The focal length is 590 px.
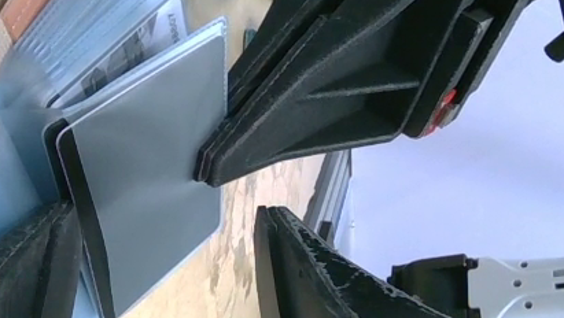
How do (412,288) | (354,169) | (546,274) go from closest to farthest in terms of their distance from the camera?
1. (546,274)
2. (412,288)
3. (354,169)

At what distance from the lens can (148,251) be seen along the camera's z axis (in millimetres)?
176

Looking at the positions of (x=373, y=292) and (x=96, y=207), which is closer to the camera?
(x=373, y=292)

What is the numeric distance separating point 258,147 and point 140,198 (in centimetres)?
4.2

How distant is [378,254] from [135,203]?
29.54 inches

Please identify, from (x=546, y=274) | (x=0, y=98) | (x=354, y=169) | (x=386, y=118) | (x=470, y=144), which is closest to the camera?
(x=0, y=98)

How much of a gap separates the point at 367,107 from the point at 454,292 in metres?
0.34

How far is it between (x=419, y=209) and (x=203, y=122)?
69.3cm

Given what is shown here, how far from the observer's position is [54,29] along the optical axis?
0.14 metres

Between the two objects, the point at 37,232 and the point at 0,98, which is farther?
the point at 0,98

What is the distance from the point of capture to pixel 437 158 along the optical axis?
788 millimetres

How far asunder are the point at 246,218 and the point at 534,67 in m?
0.47

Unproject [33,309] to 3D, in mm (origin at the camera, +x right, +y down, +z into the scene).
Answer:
(-42, 26, 97)

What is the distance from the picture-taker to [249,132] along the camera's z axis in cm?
17.5

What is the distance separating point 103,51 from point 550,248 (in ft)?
2.52

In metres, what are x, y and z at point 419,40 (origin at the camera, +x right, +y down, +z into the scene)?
(0.045, -0.040, 0.202)

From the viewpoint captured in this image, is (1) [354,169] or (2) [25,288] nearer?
(2) [25,288]

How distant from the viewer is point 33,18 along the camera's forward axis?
0.472ft

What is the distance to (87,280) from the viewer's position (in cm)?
16.1

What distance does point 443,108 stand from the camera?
21.9 cm

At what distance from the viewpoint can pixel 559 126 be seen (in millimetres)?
727

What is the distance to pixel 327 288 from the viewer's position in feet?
0.30

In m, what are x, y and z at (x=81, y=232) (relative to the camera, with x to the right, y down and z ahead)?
(-0.050, 0.018, 0.143)
